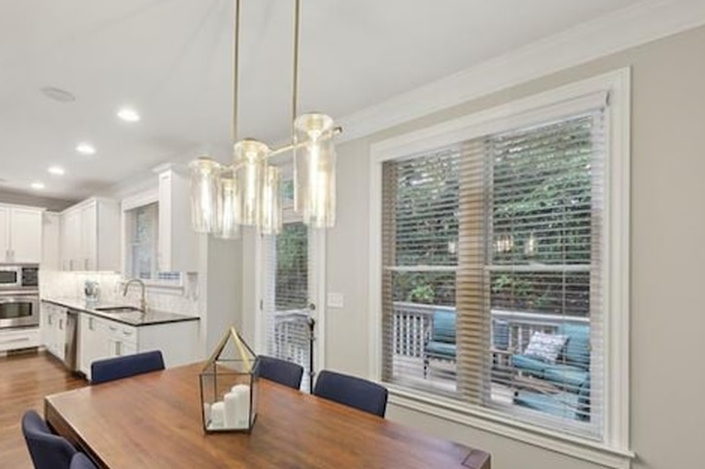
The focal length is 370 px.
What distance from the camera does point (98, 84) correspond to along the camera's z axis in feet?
8.21

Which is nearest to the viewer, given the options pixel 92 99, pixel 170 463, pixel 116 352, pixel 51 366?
pixel 170 463

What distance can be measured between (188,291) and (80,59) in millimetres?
2440

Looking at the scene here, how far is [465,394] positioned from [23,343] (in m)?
6.43

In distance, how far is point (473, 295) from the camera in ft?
8.10

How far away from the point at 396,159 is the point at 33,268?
597 cm

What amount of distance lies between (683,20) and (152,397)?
3.06 metres

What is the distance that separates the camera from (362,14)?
196cm

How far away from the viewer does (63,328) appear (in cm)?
467

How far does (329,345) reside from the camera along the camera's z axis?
3103mm

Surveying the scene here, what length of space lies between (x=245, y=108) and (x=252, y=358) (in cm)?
209

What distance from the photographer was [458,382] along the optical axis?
97.3 inches

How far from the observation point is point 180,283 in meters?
4.03

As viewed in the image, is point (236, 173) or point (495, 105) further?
point (495, 105)

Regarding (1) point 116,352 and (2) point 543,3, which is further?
(1) point 116,352

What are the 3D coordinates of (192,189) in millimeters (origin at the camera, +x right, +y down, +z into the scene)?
(-784, -212, 1761)

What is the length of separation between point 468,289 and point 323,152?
1.51 metres

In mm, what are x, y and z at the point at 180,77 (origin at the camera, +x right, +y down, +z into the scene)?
(-1157, -1034, 2471)

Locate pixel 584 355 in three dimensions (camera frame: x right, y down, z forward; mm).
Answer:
(1229, 668, 2102)

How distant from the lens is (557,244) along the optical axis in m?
2.23

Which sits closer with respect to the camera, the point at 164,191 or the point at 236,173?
the point at 236,173

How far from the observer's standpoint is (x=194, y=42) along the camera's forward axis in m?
2.11

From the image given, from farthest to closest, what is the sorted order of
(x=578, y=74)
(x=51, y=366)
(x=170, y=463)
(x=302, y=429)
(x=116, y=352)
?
1. (x=51, y=366)
2. (x=116, y=352)
3. (x=578, y=74)
4. (x=302, y=429)
5. (x=170, y=463)
